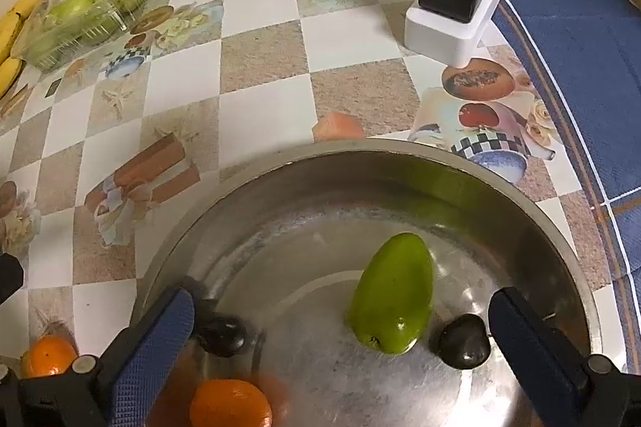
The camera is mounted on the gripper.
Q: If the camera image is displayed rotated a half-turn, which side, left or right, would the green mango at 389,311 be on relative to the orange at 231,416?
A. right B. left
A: B
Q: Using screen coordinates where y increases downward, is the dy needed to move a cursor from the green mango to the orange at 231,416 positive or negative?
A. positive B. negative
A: A
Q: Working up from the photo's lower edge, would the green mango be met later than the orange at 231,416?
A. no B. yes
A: B
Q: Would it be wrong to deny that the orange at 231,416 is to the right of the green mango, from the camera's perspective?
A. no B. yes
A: A
